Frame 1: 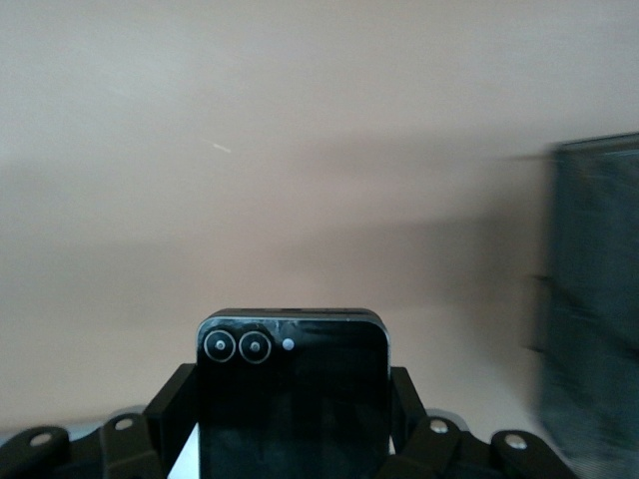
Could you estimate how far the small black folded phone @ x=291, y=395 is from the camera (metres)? 0.140 meters
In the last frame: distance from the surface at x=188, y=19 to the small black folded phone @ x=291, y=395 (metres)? 0.313 meters
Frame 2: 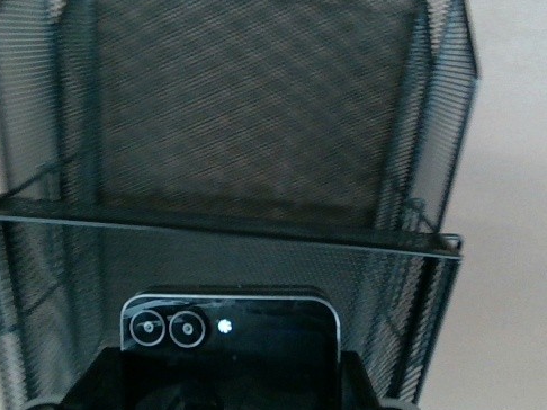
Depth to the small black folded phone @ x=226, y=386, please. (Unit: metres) 0.140 meters
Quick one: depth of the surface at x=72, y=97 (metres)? 0.305 meters
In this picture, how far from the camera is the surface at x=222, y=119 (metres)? 0.347 meters
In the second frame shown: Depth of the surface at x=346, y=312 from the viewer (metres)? 0.408 meters
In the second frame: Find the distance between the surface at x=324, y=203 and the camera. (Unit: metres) 0.374 meters
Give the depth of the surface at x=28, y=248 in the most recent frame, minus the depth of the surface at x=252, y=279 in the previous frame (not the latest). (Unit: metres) -0.141 meters
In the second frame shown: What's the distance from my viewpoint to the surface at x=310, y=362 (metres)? 0.139 meters
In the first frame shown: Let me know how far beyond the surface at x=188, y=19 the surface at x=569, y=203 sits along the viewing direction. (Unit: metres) 0.056 meters
